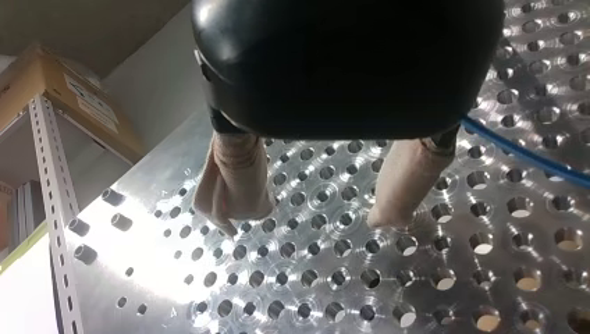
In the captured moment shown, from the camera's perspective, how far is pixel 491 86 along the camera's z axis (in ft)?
0.65

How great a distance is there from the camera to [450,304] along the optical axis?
0.15 m

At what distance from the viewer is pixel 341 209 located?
0.654 ft

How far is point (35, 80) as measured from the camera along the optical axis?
1308mm

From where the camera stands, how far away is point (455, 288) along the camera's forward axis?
15.6 centimetres

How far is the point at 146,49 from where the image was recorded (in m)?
2.18

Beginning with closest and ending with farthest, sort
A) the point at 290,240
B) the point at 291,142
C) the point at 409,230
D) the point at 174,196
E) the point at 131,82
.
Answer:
the point at 409,230
the point at 290,240
the point at 291,142
the point at 174,196
the point at 131,82

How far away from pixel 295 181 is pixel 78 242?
0.16 metres

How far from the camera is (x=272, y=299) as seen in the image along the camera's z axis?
19.0cm

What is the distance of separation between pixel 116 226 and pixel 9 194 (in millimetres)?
1141

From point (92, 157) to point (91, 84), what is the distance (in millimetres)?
492

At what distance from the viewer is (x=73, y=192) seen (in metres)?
0.89

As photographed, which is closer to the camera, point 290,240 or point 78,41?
point 290,240

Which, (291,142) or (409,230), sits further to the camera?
(291,142)

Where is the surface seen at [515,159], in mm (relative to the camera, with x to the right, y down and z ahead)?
(87, -8, 172)

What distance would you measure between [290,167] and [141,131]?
5.397 ft

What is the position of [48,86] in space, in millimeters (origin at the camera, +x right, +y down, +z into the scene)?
(-751, -278, 1265)

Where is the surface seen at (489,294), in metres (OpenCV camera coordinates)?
(0.067, 0.040, 0.150)

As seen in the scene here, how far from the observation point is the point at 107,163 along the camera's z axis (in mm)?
1410

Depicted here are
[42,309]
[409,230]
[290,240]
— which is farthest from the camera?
[42,309]

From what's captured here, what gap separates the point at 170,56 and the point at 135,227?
1909 mm

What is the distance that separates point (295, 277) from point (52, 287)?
633 millimetres

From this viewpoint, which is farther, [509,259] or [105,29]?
[105,29]
